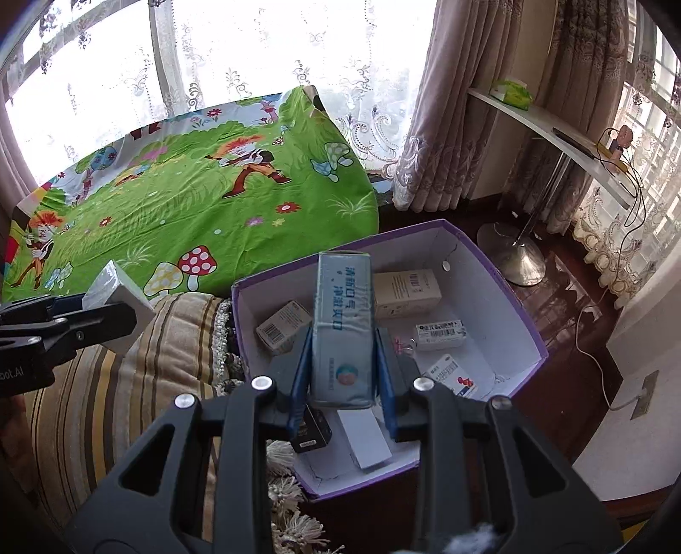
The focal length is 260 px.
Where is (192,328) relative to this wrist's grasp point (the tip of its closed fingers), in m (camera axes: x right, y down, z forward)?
(-0.138, 0.021, 0.074)

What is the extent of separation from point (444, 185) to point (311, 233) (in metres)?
0.929

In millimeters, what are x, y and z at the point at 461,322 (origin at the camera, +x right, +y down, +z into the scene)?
(185, 91, 379)

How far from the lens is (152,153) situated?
0.531m

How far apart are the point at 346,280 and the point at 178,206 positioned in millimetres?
404

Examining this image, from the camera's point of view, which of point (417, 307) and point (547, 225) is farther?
point (547, 225)

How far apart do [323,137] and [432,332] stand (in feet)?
1.196

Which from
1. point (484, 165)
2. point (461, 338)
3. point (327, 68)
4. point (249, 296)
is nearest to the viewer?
point (249, 296)

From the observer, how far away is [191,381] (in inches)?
5.96

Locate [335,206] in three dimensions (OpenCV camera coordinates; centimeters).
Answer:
(-1.3, -8.5, 37.2)

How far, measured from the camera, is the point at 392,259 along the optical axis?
376 millimetres

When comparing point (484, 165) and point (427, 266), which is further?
point (484, 165)

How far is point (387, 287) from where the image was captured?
0.357 meters

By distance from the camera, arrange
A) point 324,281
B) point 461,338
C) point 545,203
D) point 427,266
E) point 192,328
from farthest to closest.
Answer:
point 545,203
point 427,266
point 461,338
point 192,328
point 324,281

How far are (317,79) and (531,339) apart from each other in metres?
0.900

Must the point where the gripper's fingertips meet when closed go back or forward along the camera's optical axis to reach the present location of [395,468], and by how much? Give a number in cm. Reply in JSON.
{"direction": "forward", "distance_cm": 5.2}

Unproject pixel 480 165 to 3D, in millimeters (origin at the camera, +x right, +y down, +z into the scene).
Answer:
(672, -493, 1104)

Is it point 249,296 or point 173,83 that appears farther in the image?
point 173,83

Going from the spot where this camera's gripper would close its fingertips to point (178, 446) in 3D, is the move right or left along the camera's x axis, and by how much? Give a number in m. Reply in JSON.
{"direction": "left", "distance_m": 0.044}

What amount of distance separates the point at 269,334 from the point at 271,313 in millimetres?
43

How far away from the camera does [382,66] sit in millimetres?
732

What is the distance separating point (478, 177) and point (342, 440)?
1.316 metres

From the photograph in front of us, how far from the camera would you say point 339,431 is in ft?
0.908

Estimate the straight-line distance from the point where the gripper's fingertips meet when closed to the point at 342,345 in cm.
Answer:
2.7

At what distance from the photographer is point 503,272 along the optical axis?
3.529 feet

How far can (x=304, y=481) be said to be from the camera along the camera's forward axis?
161 millimetres

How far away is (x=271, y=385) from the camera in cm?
7.5
